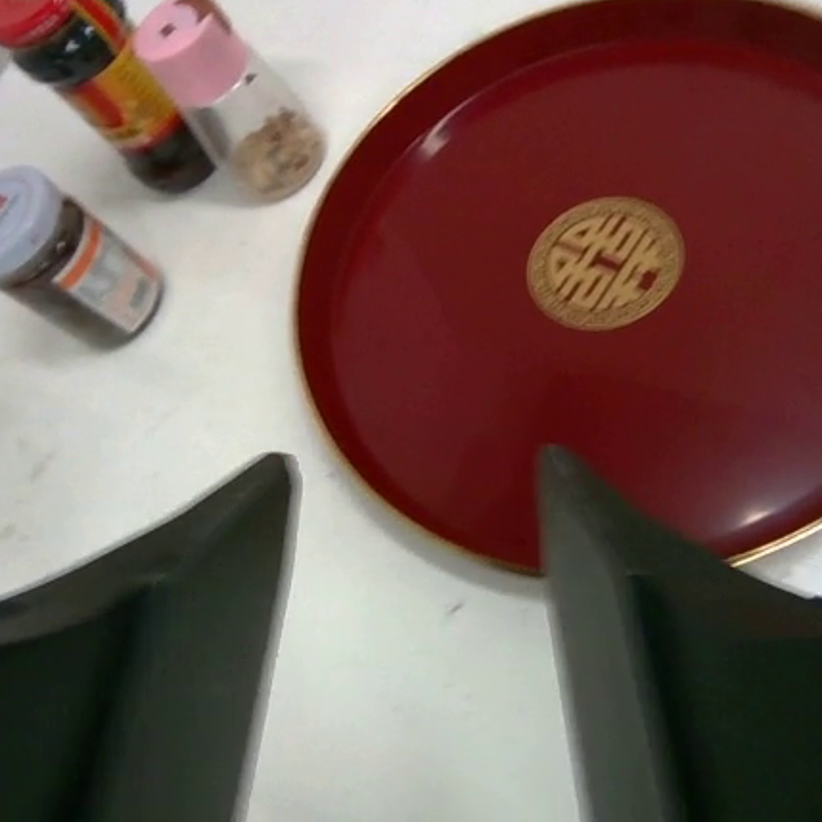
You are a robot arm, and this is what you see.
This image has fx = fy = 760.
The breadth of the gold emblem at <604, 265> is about seventy-one millimetres.
